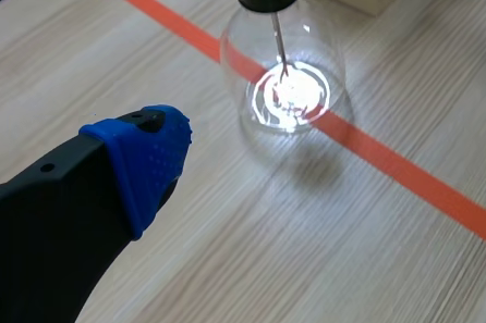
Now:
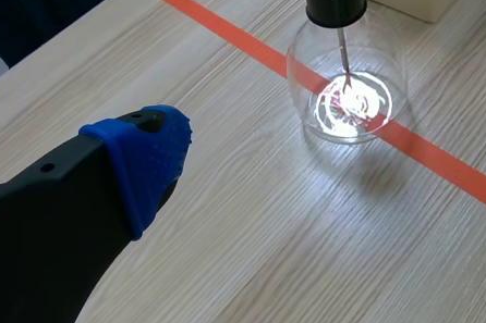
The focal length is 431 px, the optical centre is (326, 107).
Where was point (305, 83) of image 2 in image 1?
[242, 71]
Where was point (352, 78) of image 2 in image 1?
[289, 68]
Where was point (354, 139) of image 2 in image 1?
[291, 130]
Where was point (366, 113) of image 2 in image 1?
[304, 104]
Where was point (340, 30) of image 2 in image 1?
[274, 18]
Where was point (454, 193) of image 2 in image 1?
[388, 184]
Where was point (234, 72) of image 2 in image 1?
[171, 59]
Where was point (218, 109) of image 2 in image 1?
[152, 97]
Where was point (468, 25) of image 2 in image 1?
[409, 19]
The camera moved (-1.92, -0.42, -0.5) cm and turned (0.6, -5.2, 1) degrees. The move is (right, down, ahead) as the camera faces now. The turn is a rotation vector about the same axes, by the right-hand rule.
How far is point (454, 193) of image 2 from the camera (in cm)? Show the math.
Match in image 1: (388, 184)
Lens distortion: small
Without the rotation = (388, 184) rotated by (-0.6, 5.2, -1) degrees = (430, 189)
Parallax in x = 430 - 454 = -24 px
Pixels from centre = 430 - 326 = 104 px
Depth = (focal length × move right - pixels from centre × move ahead) / parallax = (431 × (-1.92) - 104 × (-0.5)) / (-24) = (-827.52 - (-52)) / (-24) = -775.52 / (-24) = 32.3 cm
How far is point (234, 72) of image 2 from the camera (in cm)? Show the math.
Match in image 1: (171, 59)
Lens distortion: small
Without the rotation = (171, 59) rotated by (-0.6, 5.2, -1) degrees = (213, 67)
Parallax in x = 213 - 234 = -21 px
Pixels from centre = 213 - 326 = -113 px
Depth = (focal length × move right - pixels from centre × move ahead) / parallax = (431 × (-1.92) - (-113) × (-0.5)) / (-21) = (-827.52 - 56.5) / (-21) = -884.02 / (-21) = 42.1 cm
